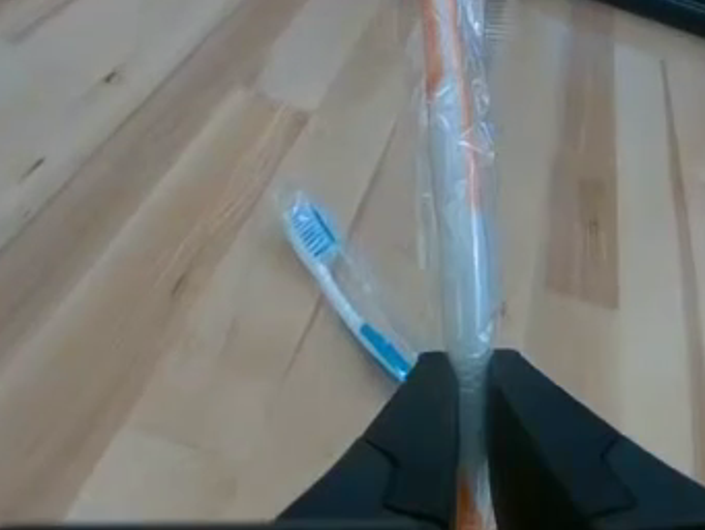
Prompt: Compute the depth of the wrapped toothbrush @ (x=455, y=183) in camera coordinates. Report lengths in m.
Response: 0.112 meters

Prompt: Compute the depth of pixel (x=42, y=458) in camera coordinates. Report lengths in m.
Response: 0.219 meters

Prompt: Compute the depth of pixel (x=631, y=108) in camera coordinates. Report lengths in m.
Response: 0.443 meters

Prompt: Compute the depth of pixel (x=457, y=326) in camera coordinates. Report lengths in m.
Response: 0.107 meters

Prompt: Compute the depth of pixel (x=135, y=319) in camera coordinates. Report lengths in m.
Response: 0.259 meters

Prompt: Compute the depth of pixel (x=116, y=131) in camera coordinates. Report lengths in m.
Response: 0.328 meters

